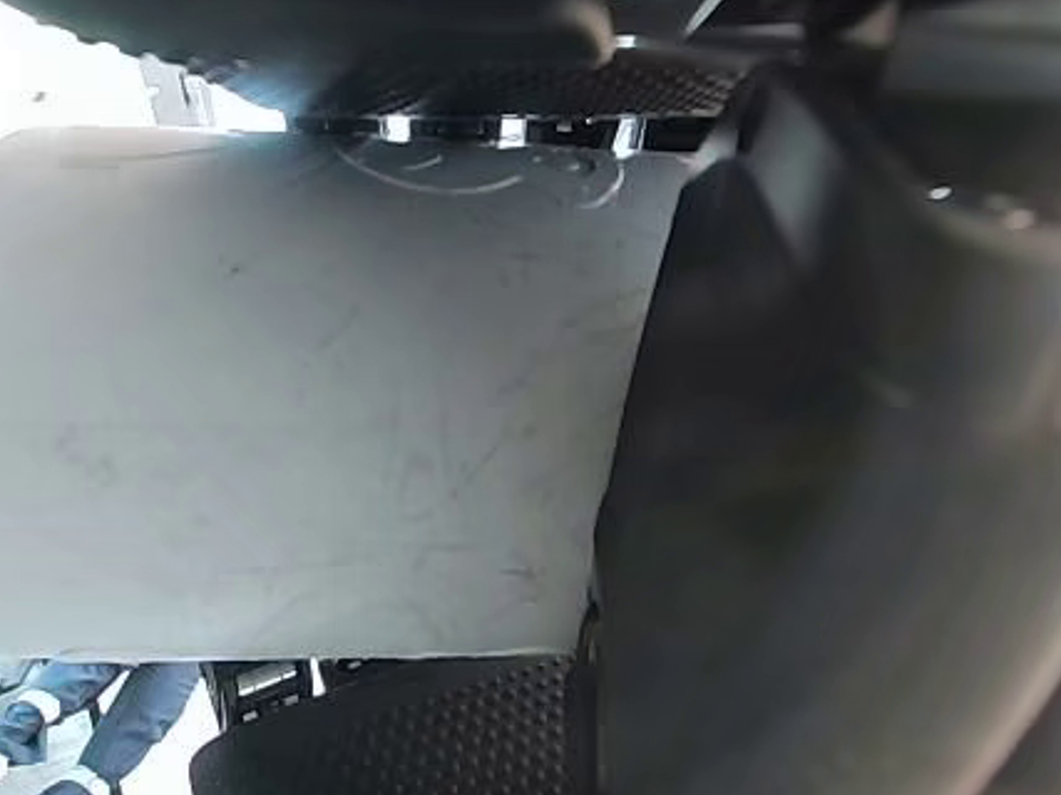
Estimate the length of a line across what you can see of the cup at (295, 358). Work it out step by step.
Real size ≈ 6.1 cm
Edges: (283, 658), (305, 135)
Apparent size = sqrt((305 - 283)^2 + (658 - 135)^2) = 523 px
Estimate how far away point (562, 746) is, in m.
0.09
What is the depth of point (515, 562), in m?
0.08
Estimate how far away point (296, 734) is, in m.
0.13
